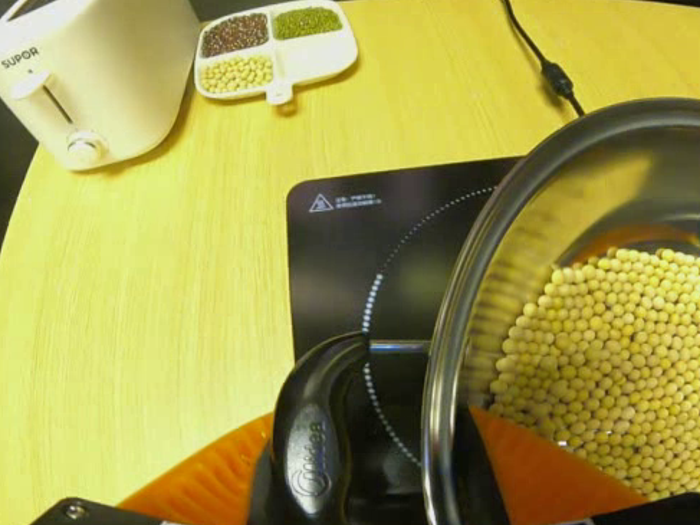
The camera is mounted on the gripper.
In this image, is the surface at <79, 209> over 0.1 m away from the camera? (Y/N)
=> Y.
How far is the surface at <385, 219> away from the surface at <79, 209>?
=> About 0.261 m.
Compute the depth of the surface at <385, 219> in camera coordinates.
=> About 0.254 m.
